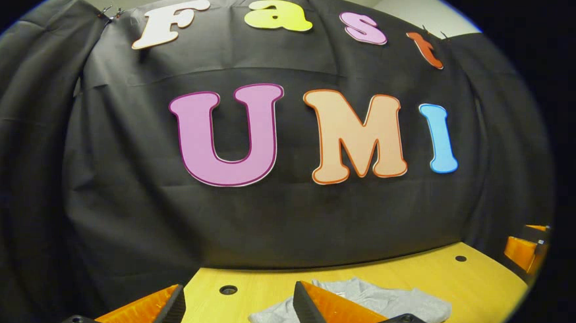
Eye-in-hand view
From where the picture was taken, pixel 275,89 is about 49.0 centimetres away.
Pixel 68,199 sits 36.7 centimetres from the camera.
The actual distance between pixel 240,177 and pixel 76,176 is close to 51.2 centimetres.
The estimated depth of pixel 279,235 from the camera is 54.0 centimetres.
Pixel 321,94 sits 55.8 centimetres from the camera.
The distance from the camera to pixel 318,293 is 10.2 centimetres.
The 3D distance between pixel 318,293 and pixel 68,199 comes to 73.1 centimetres.
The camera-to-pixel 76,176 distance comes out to 38.9 centimetres.
